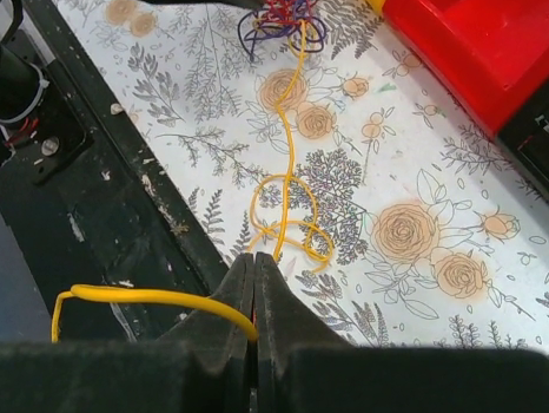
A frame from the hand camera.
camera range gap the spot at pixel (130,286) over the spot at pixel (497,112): 3.4 inches
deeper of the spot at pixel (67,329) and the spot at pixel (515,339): The spot at pixel (67,329)
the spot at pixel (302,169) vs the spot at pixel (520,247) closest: The spot at pixel (520,247)
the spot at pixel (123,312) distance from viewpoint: 13.6 inches
